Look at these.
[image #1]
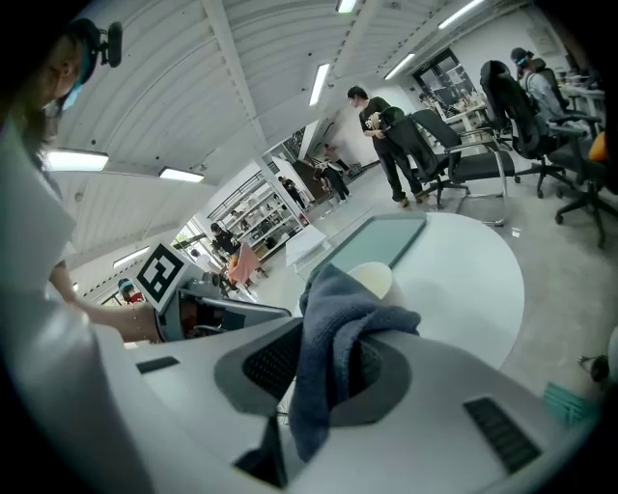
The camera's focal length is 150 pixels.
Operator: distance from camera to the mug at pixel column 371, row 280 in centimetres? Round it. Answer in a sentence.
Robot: From the lens, the mug at pixel column 371, row 280 is about 20 centimetres away.
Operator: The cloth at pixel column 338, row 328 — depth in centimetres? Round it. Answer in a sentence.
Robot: Seen from the camera, the cloth at pixel column 338, row 328 lies at a depth of 8 centimetres.
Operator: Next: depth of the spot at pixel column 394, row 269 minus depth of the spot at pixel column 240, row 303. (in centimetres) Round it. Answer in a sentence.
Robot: Subtracting the depth of the spot at pixel column 240, row 303 from that of the spot at pixel column 394, row 269 gives 15 centimetres.
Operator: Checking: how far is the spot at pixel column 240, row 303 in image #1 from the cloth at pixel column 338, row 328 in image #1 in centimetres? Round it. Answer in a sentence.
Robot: The distance of the spot at pixel column 240, row 303 in image #1 from the cloth at pixel column 338, row 328 in image #1 is about 11 centimetres.
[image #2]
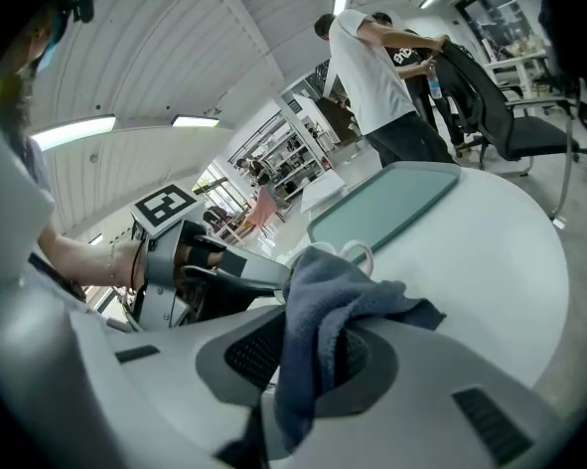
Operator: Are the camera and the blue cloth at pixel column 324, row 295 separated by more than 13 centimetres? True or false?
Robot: False
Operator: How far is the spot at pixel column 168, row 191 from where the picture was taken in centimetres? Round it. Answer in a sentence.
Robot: The z-distance from the camera to the spot at pixel column 168, row 191 is 13 centimetres.
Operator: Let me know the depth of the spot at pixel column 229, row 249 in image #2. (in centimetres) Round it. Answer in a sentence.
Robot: The spot at pixel column 229, row 249 in image #2 appears at a camera distance of 14 centimetres.
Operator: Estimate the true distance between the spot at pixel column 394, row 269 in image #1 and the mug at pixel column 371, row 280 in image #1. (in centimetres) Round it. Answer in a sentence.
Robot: Going straight from the spot at pixel column 394, row 269 in image #1 to the mug at pixel column 371, row 280 in image #1 covers 13 centimetres.
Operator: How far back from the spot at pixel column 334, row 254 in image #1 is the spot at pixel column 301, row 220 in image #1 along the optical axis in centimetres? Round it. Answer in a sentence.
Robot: Seen from the camera, the spot at pixel column 301, row 220 in image #1 lies further off than the spot at pixel column 334, row 254 in image #1 by about 319 centimetres.
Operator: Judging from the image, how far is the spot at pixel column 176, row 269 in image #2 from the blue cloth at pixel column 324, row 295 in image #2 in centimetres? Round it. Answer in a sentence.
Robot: The distance from the spot at pixel column 176, row 269 in image #2 to the blue cloth at pixel column 324, row 295 in image #2 is 13 centimetres.
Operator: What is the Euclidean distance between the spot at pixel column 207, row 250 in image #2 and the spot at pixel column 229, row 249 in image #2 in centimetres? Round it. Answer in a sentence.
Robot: The distance separating the spot at pixel column 207, row 250 in image #2 and the spot at pixel column 229, row 249 in image #2 is roughly 2 centimetres.
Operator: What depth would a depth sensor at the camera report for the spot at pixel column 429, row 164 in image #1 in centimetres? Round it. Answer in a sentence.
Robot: The depth of the spot at pixel column 429, row 164 in image #1 is 104 centimetres.
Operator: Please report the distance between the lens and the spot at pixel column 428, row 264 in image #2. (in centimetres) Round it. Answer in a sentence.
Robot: Along the camera's viewing axis, the spot at pixel column 428, row 264 in image #2 is 15 centimetres out.
